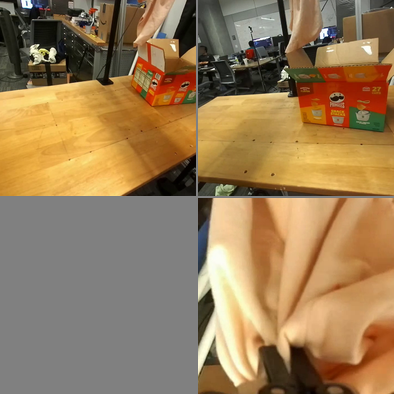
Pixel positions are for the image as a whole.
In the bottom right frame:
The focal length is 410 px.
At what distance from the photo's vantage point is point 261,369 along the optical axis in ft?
0.506

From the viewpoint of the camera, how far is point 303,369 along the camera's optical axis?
150 mm

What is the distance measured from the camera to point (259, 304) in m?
0.167

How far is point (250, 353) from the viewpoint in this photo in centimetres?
16.6

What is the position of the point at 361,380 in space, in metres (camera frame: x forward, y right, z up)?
(0.164, 0.024, -0.032)

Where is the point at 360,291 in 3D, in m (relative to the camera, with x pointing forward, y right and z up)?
(0.173, 0.025, 0.002)

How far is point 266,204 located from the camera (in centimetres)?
18.3

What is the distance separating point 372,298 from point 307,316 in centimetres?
2.6

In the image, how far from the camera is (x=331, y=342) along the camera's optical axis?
0.166 m

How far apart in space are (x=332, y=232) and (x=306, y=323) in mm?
42

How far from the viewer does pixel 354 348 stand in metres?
0.165

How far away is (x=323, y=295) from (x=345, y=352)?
2.5 cm

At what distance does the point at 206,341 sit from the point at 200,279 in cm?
18.9

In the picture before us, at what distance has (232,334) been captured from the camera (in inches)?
6.56
